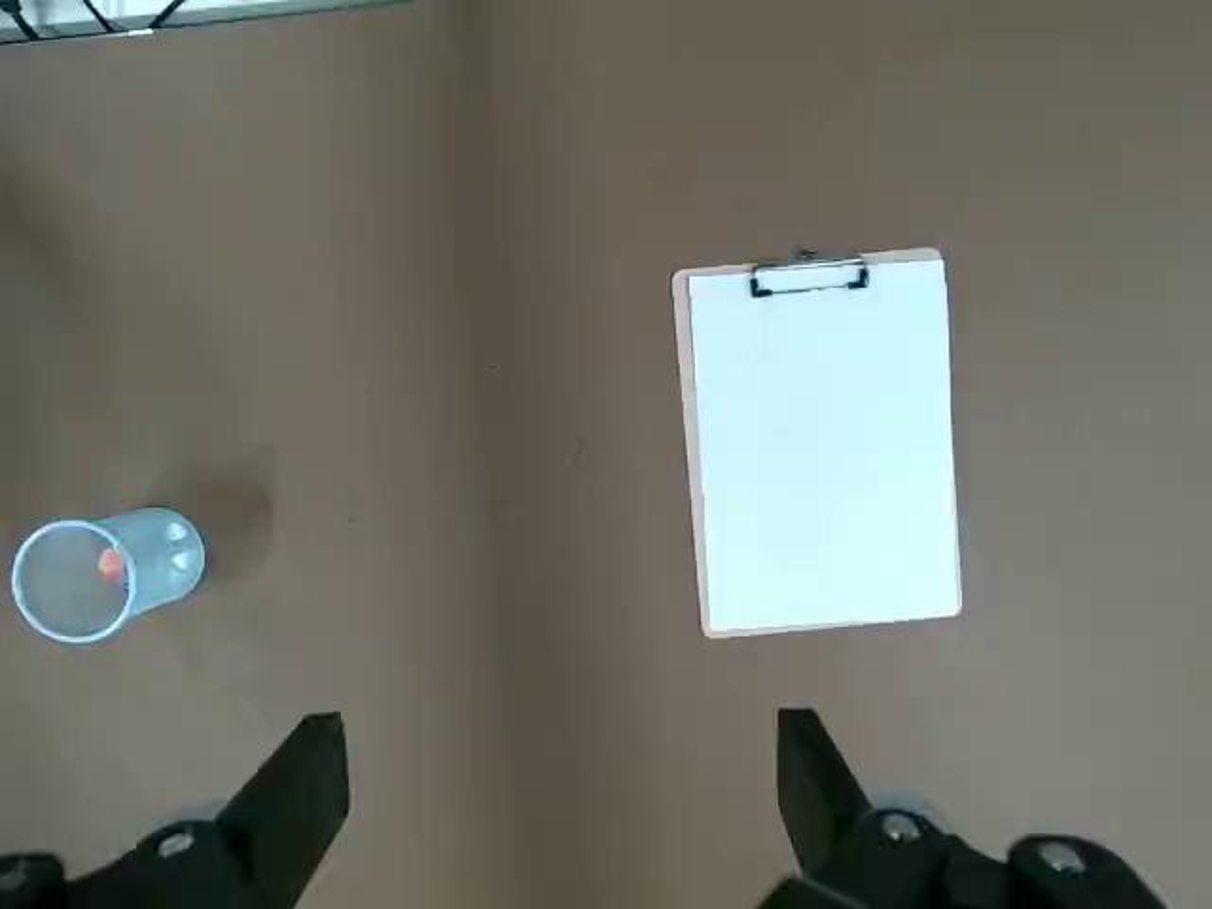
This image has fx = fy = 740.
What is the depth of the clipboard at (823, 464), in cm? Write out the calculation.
Real span ≈ 31.6 cm
Opposite edges: (806, 252), (837, 626)
Apparent span = √((837 - 806)² + (626 - 252)²) = 375 px
Depth = focal length · real span / apparent span = 740 · 31.6 / 375 = 62.4 cm
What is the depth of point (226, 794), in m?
0.632
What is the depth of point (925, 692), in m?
0.628
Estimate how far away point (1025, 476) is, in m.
0.616
